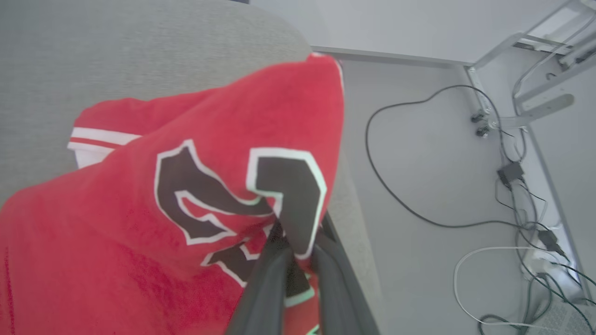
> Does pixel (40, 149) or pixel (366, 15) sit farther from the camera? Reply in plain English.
Pixel (366, 15), it's more distant.
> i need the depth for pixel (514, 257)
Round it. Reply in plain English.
78 centimeters.
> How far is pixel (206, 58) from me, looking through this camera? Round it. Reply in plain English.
Maybe 27 centimeters.
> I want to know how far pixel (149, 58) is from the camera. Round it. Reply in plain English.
Close to 25 centimeters.
